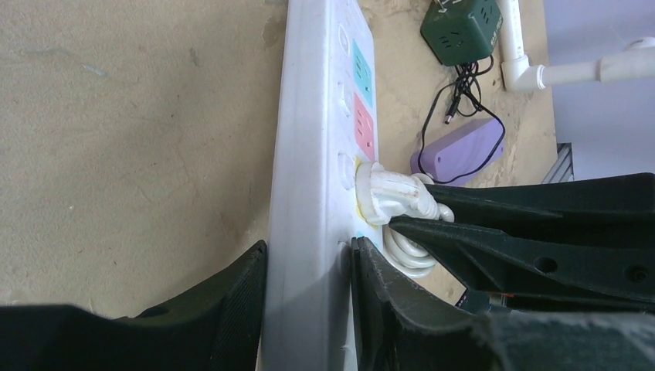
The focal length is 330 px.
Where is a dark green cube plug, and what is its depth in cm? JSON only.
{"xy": [460, 27], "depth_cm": 31.6}
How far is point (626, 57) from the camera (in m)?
0.384
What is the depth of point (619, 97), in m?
0.605
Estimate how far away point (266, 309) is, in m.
0.129
